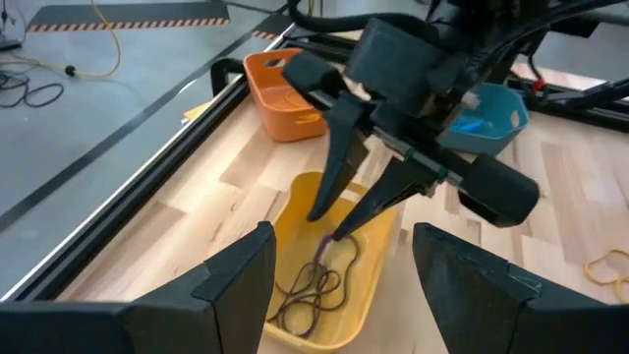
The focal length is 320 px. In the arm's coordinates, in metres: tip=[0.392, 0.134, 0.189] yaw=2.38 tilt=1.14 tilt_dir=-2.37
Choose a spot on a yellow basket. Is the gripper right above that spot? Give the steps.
Yellow basket: pixel (300, 234)
Going straight down, the gripper lands: below the picture
Offset right in the picture ≈ -0.016 m
Offset up in the picture ≈ 0.131 m
Picture right, in the arm's axes = (cos(yaw), sin(yaw)) = (cos(2.38), sin(2.38)) = (-0.724, 0.690)
Picture up, in the arm's axes = (-sin(yaw), cos(yaw)) = (-0.690, -0.724)
Move = offset right × picture right + offset up × picture up = -0.016 × (-0.724, 0.690) + 0.131 × (-0.690, -0.724) = (-0.079, -0.106) m
Target = tip + move = (0.392, 0.134) + (-0.079, -0.106) = (0.313, 0.028) m
Length of the move = √((-0.079)² + (-0.106)²) = 0.132 m
Lined up (within 0.02 m)? 0.132 ≥ 0.02, so no
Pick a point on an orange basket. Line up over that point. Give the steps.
Orange basket: pixel (293, 122)
Going straight down, the gripper lands: below the picture
Offset right in the picture ≈ -0.030 m
Offset up in the picture ≈ 0.271 m
Picture right, in the arm's axes = (cos(yaw), sin(yaw)) = (cos(2.38), sin(2.38)) = (-0.724, 0.690)
Picture up, in the arm's axes = (-sin(yaw), cos(yaw)) = (-0.690, -0.724)
Move = offset right × picture right + offset up × picture up = -0.030 × (-0.724, 0.690) + 0.271 × (-0.690, -0.724) = (-0.165, -0.217) m
Target = tip + move = (0.392, 0.134) + (-0.165, -0.217) = (0.227, -0.083) m
Length of the move = √((-0.165)² + (-0.217)²) = 0.273 m
Already lined up (within 0.02 m)? 0.273 ≥ 0.02, so no
